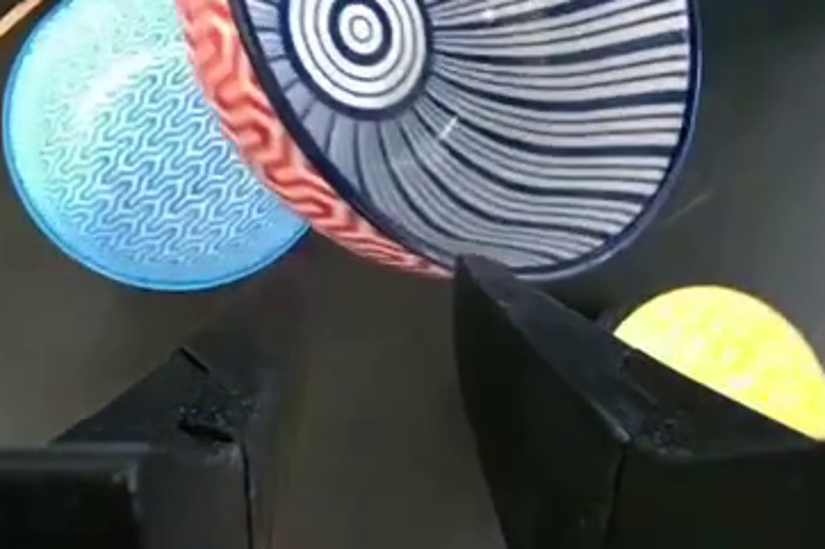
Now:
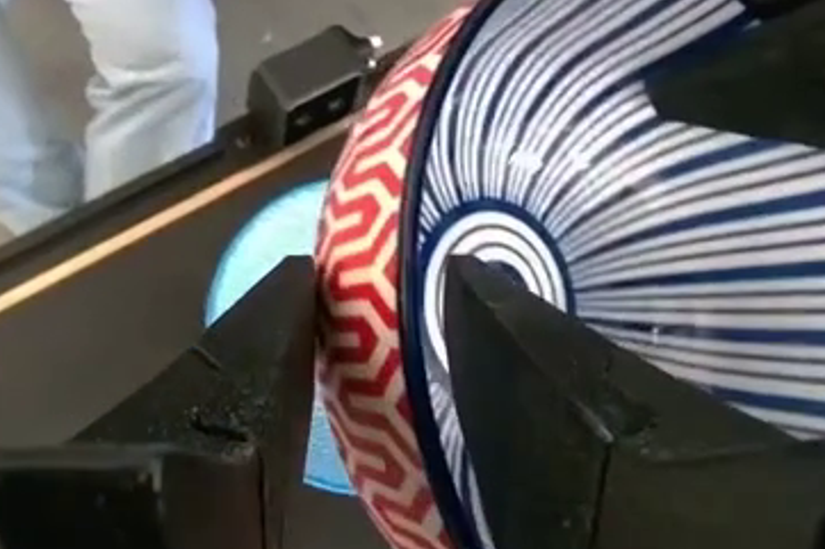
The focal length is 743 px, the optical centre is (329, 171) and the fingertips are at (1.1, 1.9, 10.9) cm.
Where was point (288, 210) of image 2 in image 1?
[70, 25]
